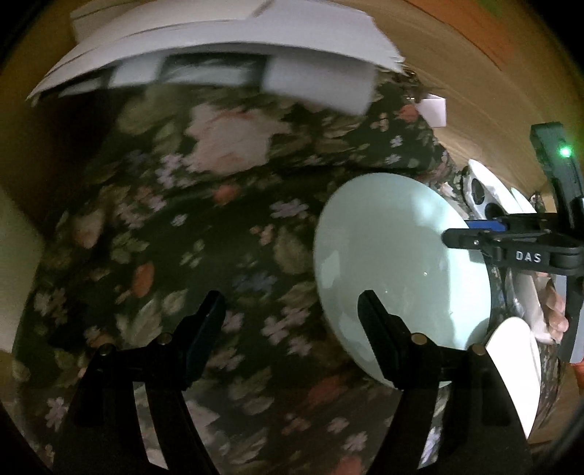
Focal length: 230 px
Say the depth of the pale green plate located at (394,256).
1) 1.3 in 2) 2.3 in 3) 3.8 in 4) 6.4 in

4

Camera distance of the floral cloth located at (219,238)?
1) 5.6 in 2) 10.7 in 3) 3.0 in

1

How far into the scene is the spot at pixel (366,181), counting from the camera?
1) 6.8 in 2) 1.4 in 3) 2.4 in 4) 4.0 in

1

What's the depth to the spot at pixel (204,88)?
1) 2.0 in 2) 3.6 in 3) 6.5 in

2

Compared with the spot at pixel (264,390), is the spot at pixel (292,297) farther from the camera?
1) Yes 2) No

1

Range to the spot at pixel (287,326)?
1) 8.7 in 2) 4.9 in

2

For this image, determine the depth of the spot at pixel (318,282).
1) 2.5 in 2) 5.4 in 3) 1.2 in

2

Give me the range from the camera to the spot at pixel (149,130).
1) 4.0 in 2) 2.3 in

1

